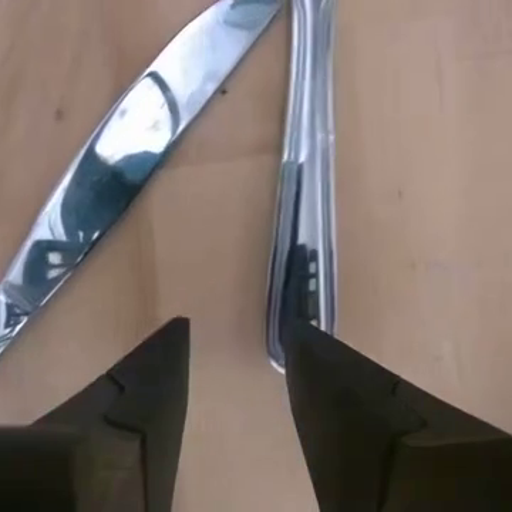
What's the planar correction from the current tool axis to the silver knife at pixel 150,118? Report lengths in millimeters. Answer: 24 mm left; 47 mm up
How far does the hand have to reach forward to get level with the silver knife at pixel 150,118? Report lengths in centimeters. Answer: roughly 3.4 cm
